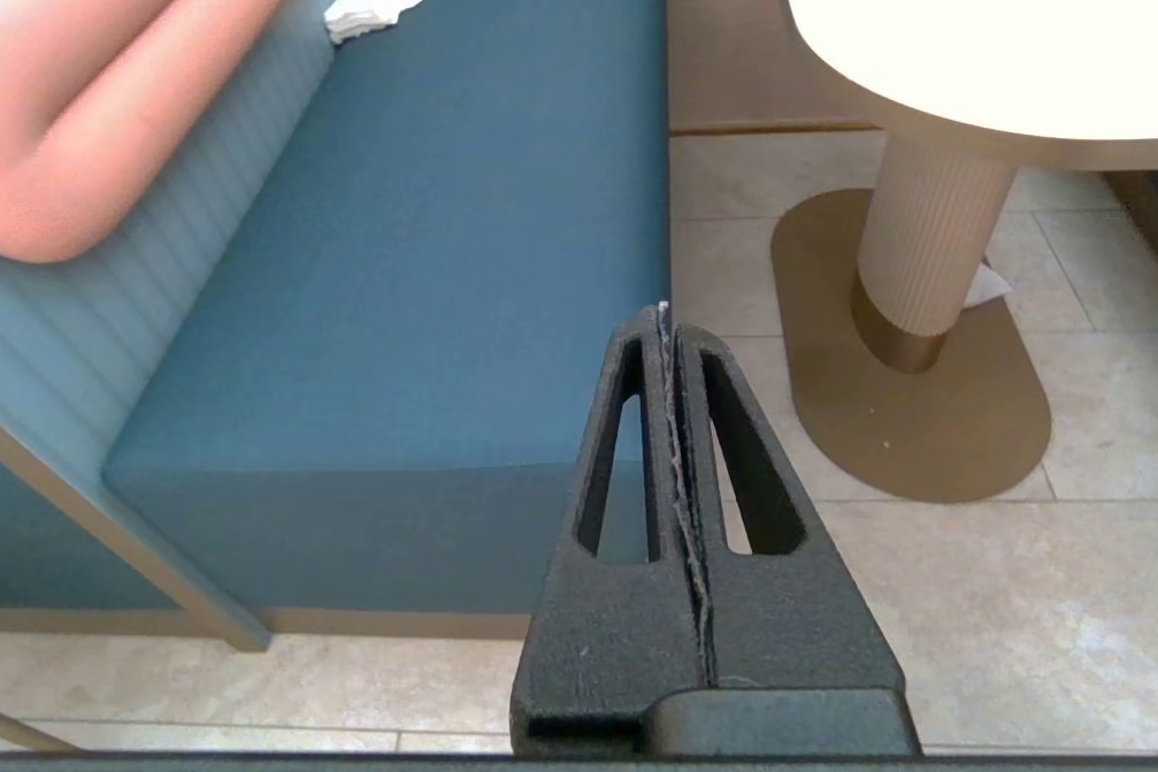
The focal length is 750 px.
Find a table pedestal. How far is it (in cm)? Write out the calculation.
Position in the image: (917, 388)
Opposite edges: (885, 155), (935, 500)
Size in pixels = √((935 - 885)² + (500 - 155)²) = 349 px
Actual size ≈ 48.3 cm
Depth = focal length × actual size / size in pixels = 750 × 48.3 / 349 = 103.8 cm
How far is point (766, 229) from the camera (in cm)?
140.1
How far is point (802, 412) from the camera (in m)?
1.13
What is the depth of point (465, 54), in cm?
106.4
